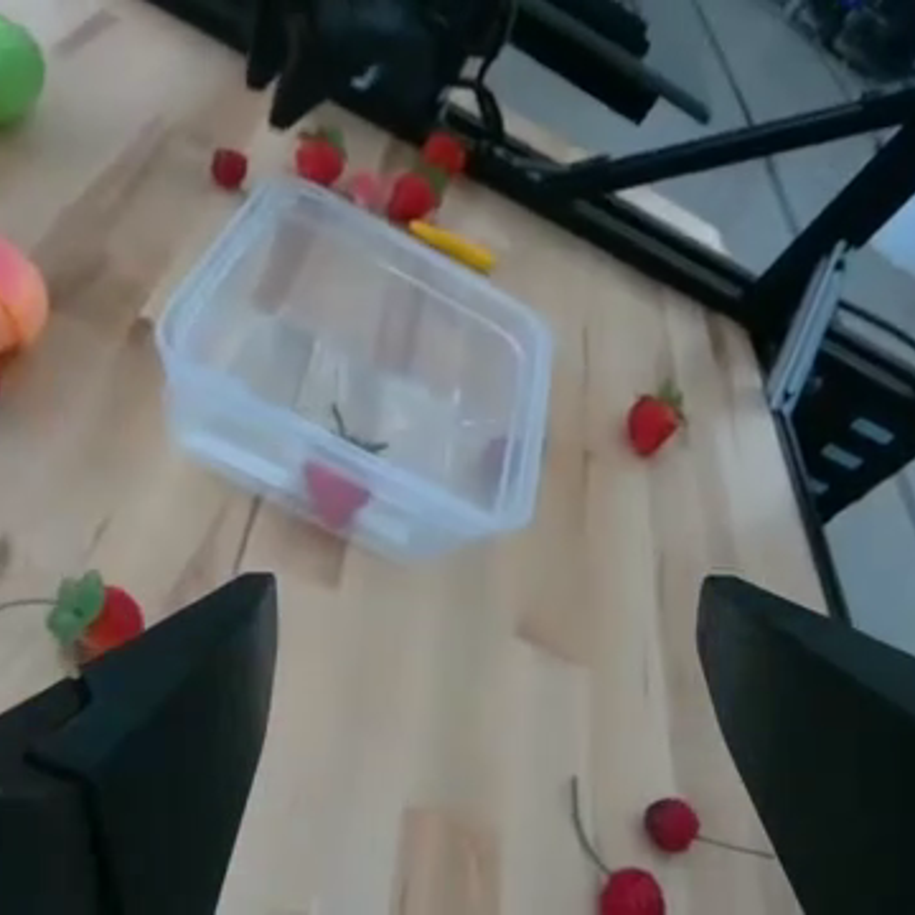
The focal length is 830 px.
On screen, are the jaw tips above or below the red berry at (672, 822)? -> above
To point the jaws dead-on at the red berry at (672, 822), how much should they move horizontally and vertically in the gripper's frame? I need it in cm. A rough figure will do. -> right: 10 / down: 21
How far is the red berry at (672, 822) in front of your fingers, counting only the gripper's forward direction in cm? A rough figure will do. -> 18
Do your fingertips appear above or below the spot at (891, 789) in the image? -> above
